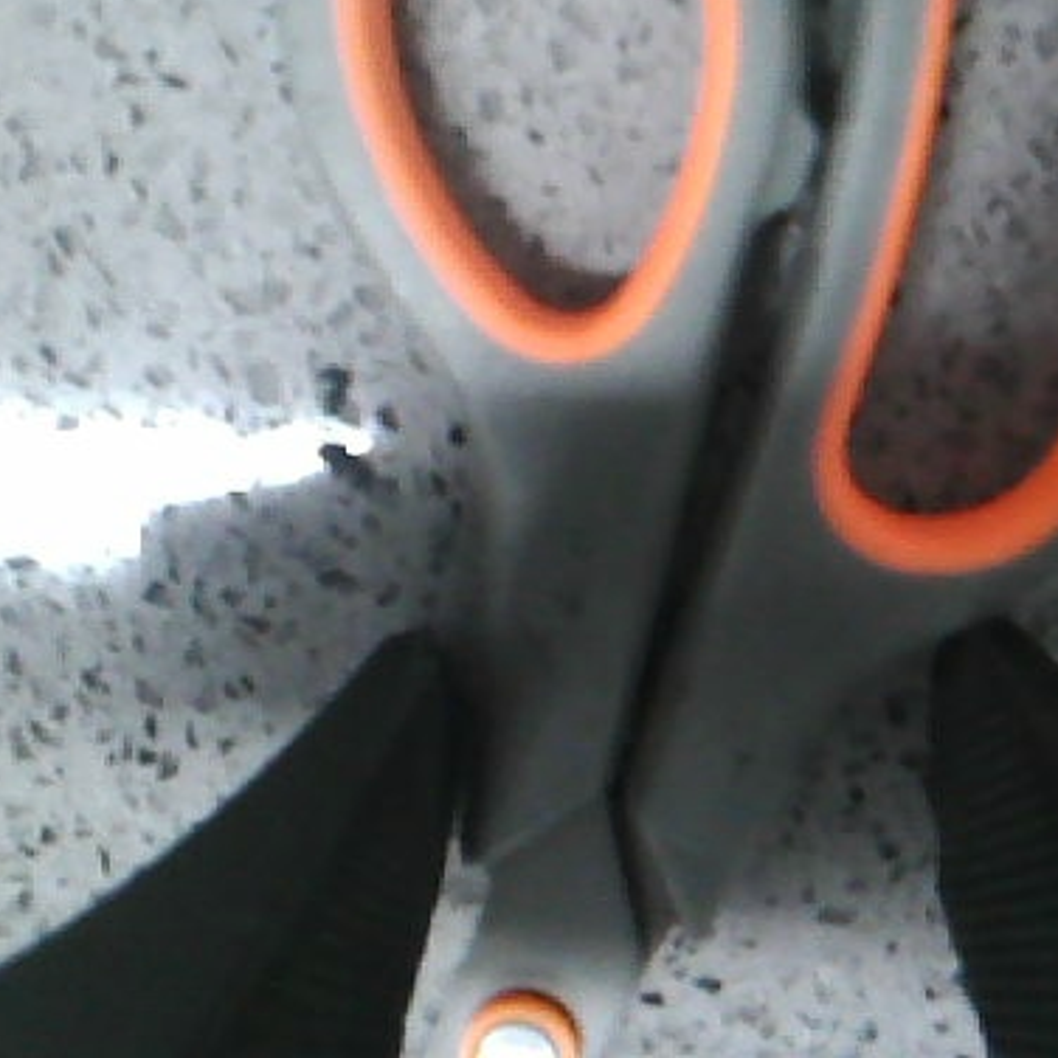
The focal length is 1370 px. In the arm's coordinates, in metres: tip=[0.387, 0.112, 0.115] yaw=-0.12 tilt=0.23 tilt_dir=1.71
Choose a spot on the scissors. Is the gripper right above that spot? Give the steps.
Scissors: at (626, 721)
Where the gripper would land: (716, 727)
Gap right in the image: about -0.007 m
Gap up in the image: about 0.001 m
Image right, in the arm's axes = (cos(yaw), sin(yaw)) = (cos(-0.12), sin(-0.12)) = (0.993, -0.120)
Image up, in the arm's axes = (-sin(yaw), cos(yaw)) = (0.120, 0.993)
Move = gap right * image right + gap up * image up = -0.007 * (0.993, -0.120) + 0.001 * (0.120, 0.993) = (-0.007, 0.002) m
Goal = tip + move = (0.387, 0.112) + (-0.007, 0.002) = (0.380, 0.114) m
Distance to move = sqrt((-0.007)^2 + 0.002^2) = 0.007 m
Lined up (within 0.02 m)? 0.007 < 0.02, so yes
